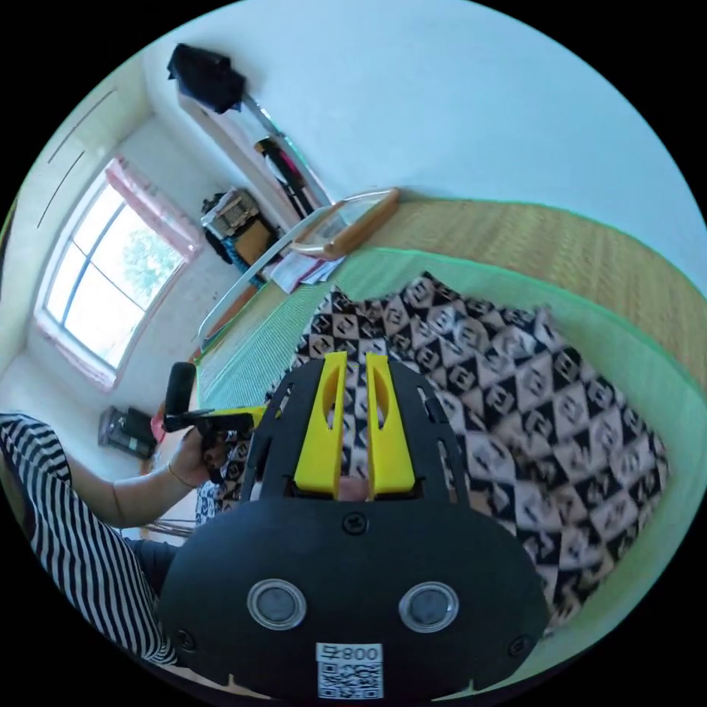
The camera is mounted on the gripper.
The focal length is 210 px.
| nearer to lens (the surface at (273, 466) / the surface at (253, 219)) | The surface at (273, 466). |
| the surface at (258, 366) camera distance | 60.3 cm. |
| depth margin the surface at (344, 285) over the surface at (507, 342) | 33.5 cm. |
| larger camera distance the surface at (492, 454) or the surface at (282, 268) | The surface at (282, 268). |
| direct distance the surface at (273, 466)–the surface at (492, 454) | 24.3 cm. |
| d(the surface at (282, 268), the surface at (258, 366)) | 53.7 cm. |
